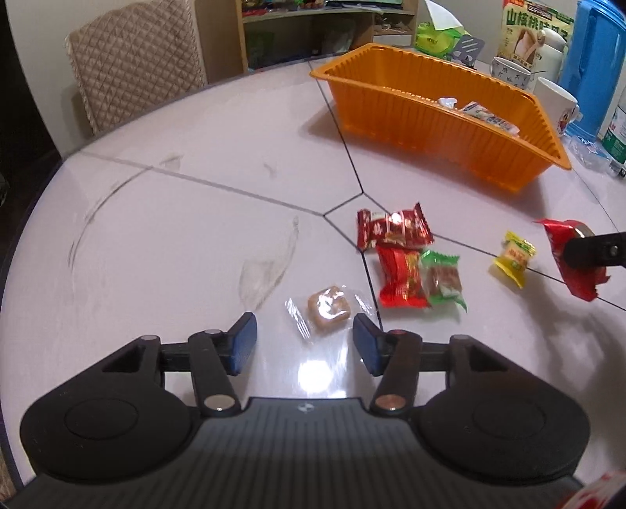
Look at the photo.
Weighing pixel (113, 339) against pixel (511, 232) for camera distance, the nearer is pixel (113, 339).
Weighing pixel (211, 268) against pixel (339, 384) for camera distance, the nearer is pixel (339, 384).
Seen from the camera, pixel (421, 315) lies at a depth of 17.7 centimeters.
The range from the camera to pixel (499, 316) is 17.1 centimeters.
